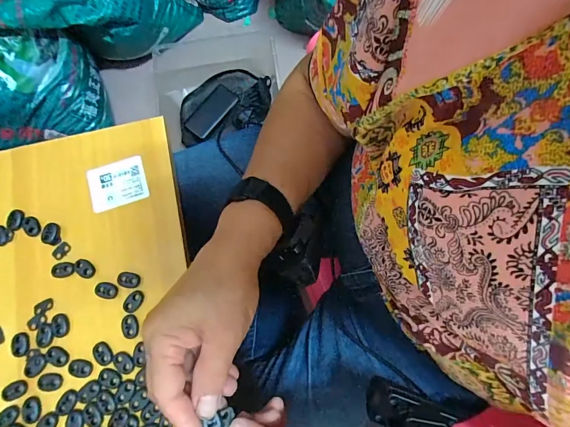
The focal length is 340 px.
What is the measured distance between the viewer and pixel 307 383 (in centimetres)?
37.8

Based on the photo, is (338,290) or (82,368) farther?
(338,290)

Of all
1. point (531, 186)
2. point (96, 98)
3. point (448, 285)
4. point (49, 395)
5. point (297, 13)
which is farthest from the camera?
point (297, 13)

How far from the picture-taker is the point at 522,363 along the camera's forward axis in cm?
19.6

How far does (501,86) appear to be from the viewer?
155 millimetres

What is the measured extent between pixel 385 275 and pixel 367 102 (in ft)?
0.456

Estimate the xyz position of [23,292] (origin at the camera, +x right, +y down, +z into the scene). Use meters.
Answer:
(-0.257, 0.077, 0.333)

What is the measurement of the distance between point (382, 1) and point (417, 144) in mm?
83

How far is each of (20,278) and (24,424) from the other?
132 millimetres

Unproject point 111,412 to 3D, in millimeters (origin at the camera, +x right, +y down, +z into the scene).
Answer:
(-155, 178, 302)

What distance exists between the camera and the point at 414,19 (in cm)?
17.5

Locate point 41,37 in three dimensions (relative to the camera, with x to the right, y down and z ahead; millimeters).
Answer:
(-544, -393, 754)

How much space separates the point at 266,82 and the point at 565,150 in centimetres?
84.4

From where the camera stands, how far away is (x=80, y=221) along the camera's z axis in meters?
0.351

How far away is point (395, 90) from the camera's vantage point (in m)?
0.195

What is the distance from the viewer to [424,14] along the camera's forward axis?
0.170m

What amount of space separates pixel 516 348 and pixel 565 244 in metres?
0.070

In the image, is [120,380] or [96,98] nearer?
[120,380]

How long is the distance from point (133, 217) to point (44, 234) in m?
0.084

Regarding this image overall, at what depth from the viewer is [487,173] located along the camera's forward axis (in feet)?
0.550

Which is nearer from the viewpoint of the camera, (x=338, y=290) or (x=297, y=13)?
(x=338, y=290)

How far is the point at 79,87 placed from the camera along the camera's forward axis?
2.643ft

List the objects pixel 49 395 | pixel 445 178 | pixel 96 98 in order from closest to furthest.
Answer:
pixel 445 178, pixel 49 395, pixel 96 98
